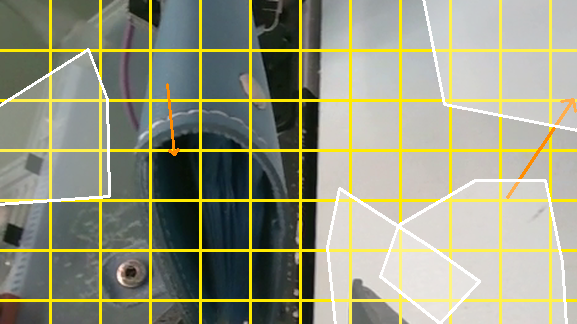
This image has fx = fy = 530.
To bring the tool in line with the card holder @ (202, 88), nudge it left.
